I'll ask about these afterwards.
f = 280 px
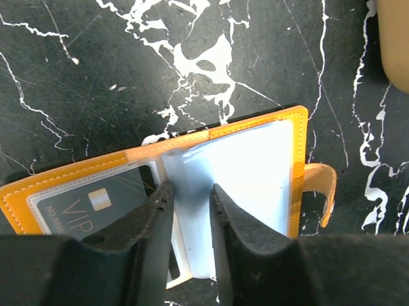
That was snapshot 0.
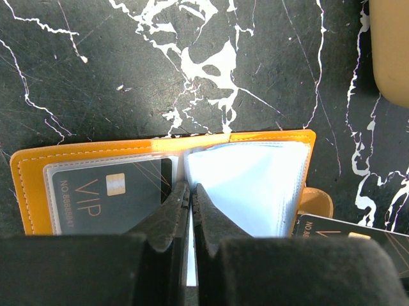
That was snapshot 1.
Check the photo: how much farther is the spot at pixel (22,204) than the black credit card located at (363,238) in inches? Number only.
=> 3.3
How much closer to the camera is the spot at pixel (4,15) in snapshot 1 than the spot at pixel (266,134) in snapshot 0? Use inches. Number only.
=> 2.3
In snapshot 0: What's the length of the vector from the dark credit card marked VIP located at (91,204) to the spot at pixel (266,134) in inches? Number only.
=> 3.8
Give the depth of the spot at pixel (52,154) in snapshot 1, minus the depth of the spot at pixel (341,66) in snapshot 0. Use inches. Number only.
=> -1.5
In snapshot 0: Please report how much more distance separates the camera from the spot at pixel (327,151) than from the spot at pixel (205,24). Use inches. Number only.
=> 2.4
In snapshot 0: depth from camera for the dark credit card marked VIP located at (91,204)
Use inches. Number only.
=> 5.2
